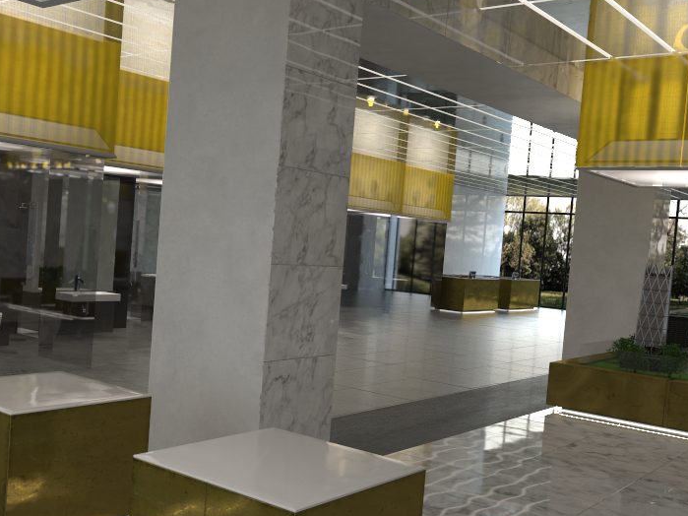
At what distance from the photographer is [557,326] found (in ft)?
116

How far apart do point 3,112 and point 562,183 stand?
30436mm

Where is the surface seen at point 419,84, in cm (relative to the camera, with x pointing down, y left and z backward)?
(-346, -144, -1749)

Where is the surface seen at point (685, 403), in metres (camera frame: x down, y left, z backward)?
(2.27, -5.17, -14.49)

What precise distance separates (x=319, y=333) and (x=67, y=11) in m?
6.81

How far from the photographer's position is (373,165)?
3170 cm

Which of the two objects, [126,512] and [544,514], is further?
[544,514]

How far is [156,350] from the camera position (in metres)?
9.36

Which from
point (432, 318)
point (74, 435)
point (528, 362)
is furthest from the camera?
point (432, 318)

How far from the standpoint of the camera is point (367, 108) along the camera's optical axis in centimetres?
2086

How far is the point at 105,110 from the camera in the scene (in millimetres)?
14416

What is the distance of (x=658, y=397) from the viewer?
14.7 meters

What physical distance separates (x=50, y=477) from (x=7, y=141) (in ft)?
25.7

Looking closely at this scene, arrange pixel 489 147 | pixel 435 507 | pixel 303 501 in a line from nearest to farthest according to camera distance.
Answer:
pixel 303 501 → pixel 435 507 → pixel 489 147

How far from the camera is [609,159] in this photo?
1483 centimetres

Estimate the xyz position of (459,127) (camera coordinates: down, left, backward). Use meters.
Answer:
(-3.44, -2.93, -23.40)

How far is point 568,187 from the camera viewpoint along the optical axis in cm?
4127

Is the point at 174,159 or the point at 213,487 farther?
the point at 174,159

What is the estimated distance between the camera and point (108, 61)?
14401mm

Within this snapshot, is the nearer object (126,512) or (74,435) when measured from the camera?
(74,435)

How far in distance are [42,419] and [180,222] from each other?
11.3 ft

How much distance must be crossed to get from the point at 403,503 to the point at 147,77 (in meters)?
13.6

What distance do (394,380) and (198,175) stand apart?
9033mm
